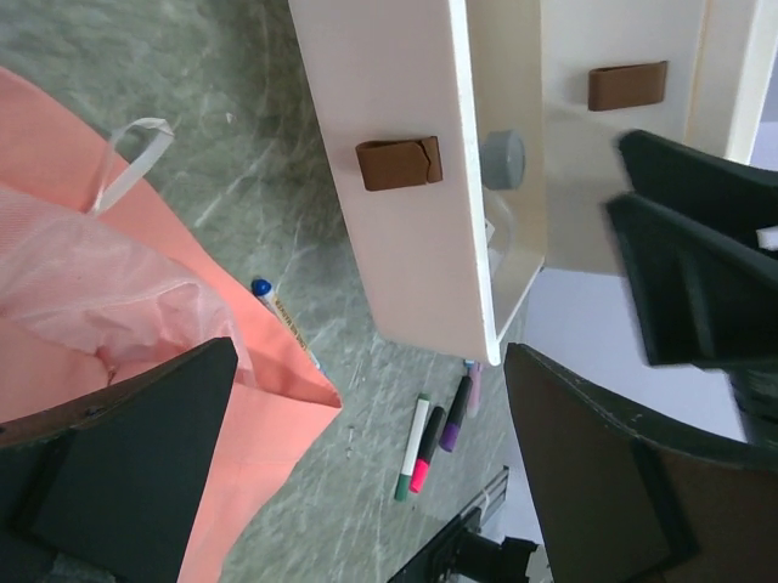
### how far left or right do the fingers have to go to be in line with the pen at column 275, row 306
69 millimetres left.

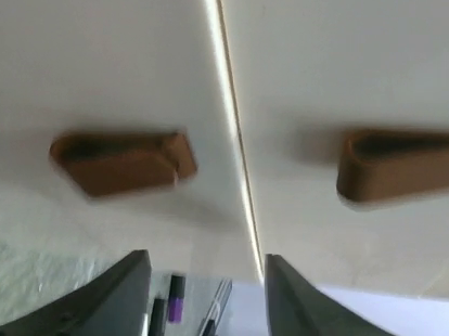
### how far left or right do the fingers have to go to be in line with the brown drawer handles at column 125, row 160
21 millimetres left.

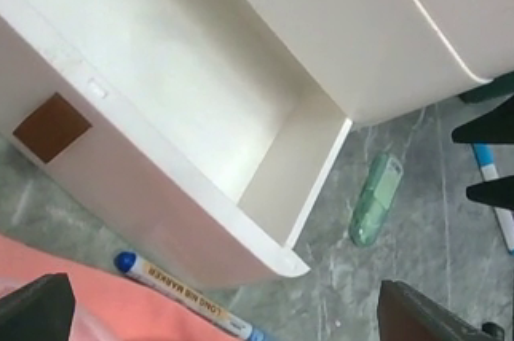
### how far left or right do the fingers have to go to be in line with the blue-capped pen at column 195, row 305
25 millimetres left.

